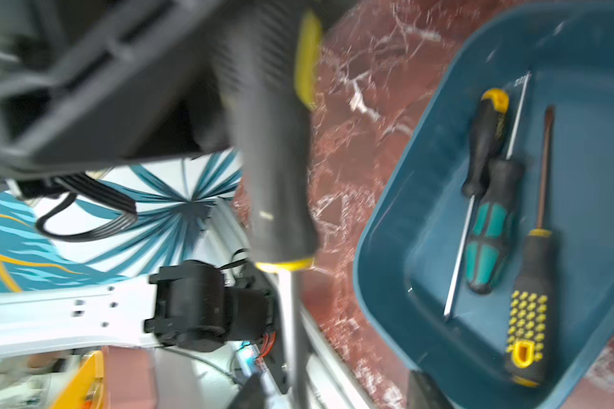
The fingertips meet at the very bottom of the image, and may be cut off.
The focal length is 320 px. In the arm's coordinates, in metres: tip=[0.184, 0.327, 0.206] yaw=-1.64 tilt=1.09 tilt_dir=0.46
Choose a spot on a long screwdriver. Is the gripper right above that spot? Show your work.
Long screwdriver: at (529, 350)
Going straight down, the gripper lands at: (516, 373)
Offset right in the image ~ 0.010 m
Offset up in the image ~ 0.013 m
Image right, in the arm's axes = (cos(yaw), sin(yaw)) = (cos(-1.64), sin(-1.64)) = (-0.069, -0.998)
Image up, in the arm's axes = (-sin(yaw), cos(yaw)) = (0.998, -0.069)
Move = offset right * image right + offset up * image up = 0.010 * (-0.069, -0.998) + 0.013 * (0.998, -0.069) = (0.012, -0.011) m
Target = tip + move = (0.184, 0.327) + (0.012, -0.011) = (0.196, 0.316) m
Distance to move = sqrt(0.012**2 + (-0.011)**2) = 0.016 m
Lined up (within 0.02 m)? 0.016 < 0.02, so yes
